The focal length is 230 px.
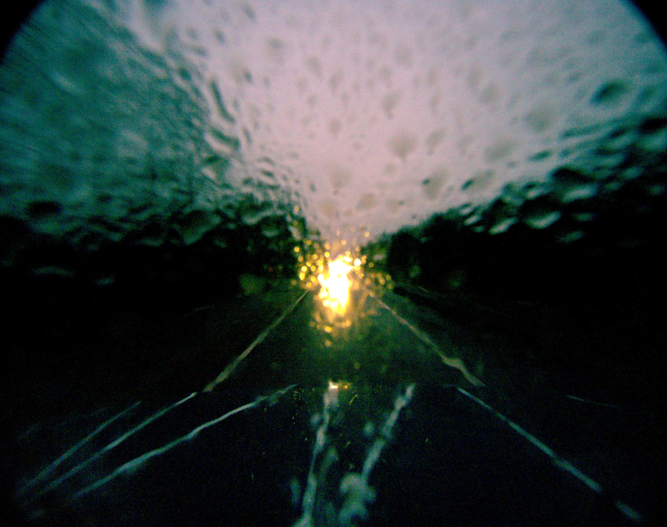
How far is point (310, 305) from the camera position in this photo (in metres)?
9.50

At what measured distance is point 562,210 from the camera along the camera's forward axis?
1672 cm

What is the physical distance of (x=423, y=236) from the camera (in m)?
42.7

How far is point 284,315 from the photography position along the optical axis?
782 centimetres

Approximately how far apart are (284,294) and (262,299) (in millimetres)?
2235

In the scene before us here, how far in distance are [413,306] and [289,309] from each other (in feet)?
15.7

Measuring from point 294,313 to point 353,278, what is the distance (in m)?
18.1

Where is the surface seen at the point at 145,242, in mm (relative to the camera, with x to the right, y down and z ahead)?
(-10916, -1373, 13532)

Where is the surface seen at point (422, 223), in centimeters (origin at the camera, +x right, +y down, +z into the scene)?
(1617, -778, 4316)

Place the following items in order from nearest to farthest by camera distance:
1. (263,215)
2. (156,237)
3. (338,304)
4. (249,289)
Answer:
(338,304)
(156,237)
(249,289)
(263,215)

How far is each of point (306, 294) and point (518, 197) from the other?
23.2 metres

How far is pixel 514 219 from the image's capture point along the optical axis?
859 inches

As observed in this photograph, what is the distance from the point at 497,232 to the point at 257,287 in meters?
22.0

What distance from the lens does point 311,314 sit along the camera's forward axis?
8056mm

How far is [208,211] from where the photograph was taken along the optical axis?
23117mm

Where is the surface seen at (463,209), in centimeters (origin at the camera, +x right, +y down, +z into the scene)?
(1772, -780, 3213)

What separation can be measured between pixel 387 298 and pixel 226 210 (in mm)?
17937

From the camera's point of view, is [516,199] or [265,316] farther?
[516,199]

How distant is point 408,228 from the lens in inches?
1707

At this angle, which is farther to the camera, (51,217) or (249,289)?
(249,289)

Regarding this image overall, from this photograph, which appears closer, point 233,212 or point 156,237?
point 156,237

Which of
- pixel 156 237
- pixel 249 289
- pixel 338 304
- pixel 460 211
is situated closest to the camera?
pixel 338 304

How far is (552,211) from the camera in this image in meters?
18.5
